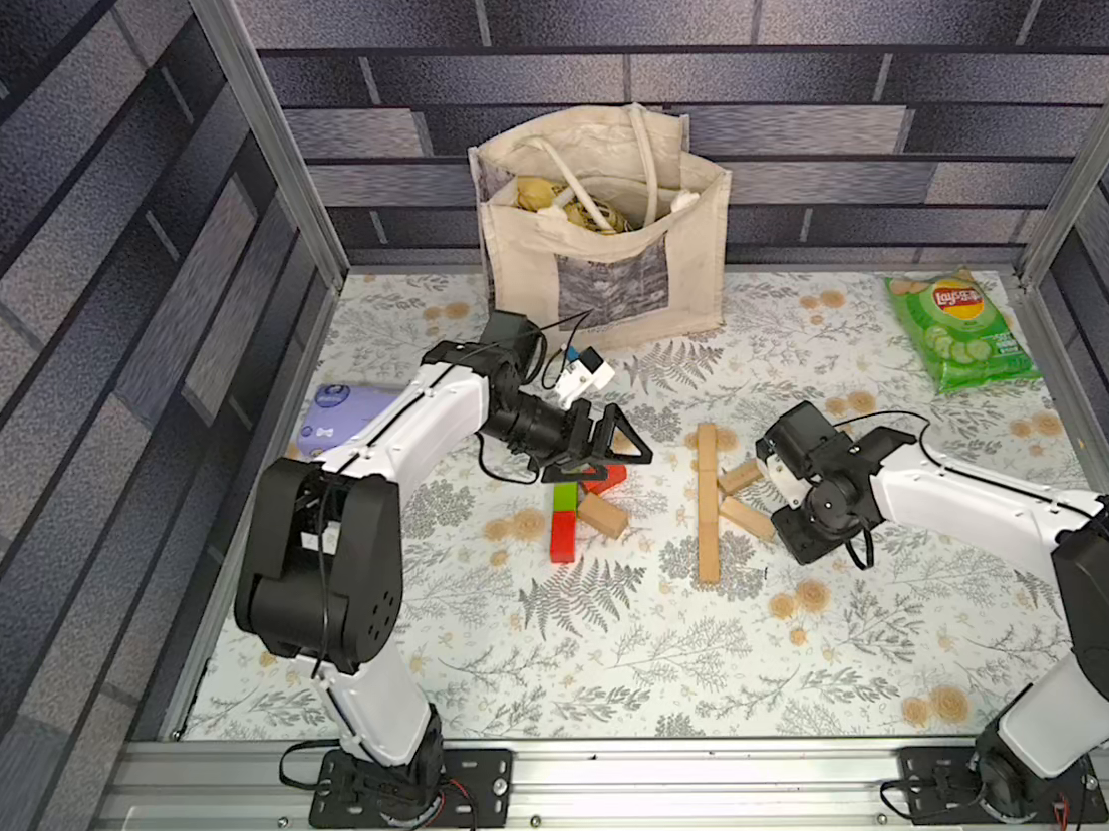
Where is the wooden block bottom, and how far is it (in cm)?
(707, 496), 96.6 cm
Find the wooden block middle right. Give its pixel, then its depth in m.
(710, 534), 0.930 m
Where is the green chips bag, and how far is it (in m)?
(952, 323), 1.079 m
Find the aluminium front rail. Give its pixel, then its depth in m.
(762, 789), 0.770 m
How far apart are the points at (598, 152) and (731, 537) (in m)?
0.58
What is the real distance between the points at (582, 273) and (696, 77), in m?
0.33
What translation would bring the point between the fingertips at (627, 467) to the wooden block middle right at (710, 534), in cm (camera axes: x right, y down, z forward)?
10.3, 10.1, 8.4
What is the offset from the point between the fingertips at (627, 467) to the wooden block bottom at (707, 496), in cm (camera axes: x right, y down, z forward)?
10.2, 6.0, 12.0
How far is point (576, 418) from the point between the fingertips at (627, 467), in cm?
10.8
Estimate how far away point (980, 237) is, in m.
1.23
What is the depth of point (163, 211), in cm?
83.3
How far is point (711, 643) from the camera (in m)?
0.85
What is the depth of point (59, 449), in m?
0.68
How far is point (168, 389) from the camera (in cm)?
84.1
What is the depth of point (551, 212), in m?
0.89
